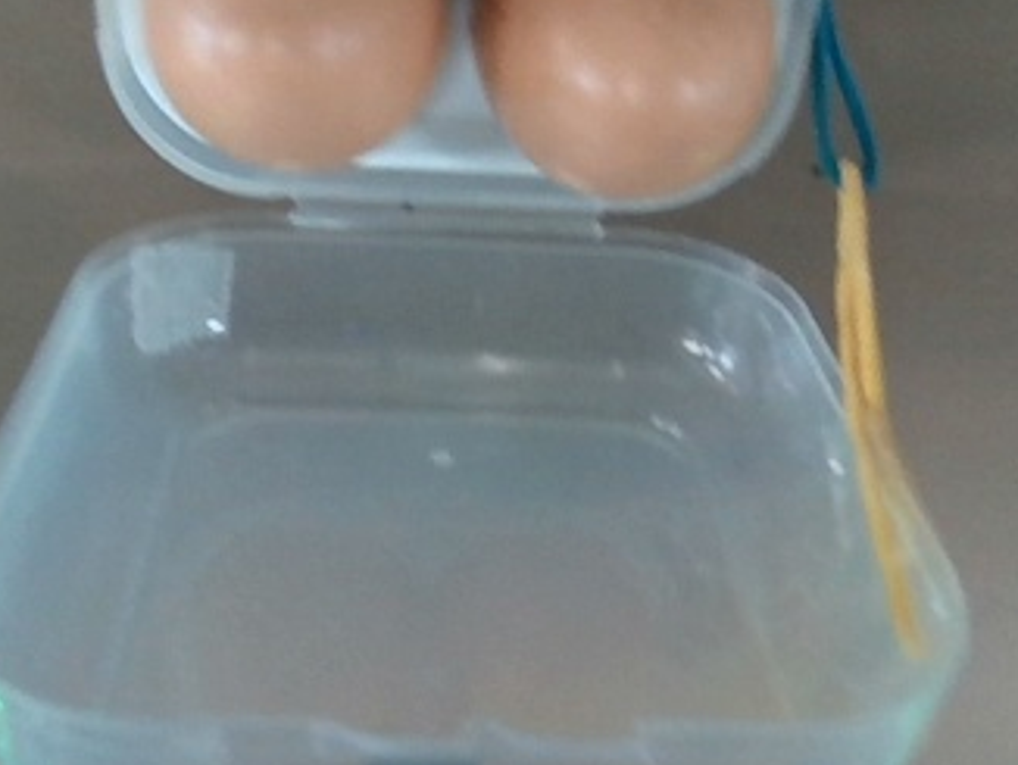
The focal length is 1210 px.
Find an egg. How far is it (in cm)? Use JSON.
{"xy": [301, 4], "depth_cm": 15.2}
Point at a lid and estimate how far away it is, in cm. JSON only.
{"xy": [444, 554], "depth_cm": 20.7}
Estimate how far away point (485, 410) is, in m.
0.219
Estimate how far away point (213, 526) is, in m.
0.197
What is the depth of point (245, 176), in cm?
18.7
